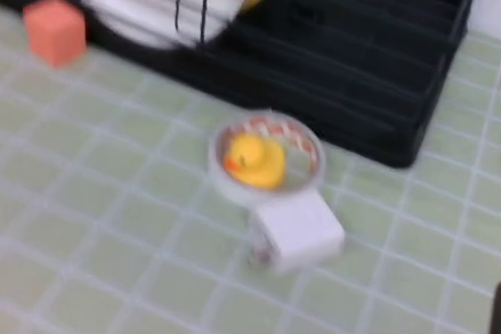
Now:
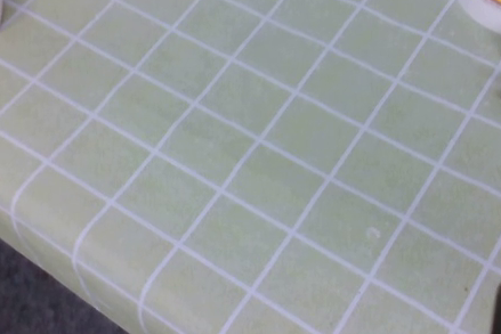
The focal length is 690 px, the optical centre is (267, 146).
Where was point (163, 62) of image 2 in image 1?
out of view
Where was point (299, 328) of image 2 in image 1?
out of view
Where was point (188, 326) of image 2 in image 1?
out of view
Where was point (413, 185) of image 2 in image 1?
out of view
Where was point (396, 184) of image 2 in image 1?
out of view
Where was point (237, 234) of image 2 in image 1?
out of view
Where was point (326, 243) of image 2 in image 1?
out of view
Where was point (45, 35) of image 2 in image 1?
out of view
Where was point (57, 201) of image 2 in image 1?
out of view
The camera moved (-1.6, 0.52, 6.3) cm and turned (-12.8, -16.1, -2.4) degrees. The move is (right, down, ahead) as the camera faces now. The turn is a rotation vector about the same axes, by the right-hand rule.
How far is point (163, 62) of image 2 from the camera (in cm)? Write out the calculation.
In image 1: out of view, so can't triangulate
Estimated depth ~ 43.7 cm
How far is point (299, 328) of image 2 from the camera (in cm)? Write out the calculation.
In image 1: out of view, so can't triangulate
Estimated depth ~ 35.4 cm
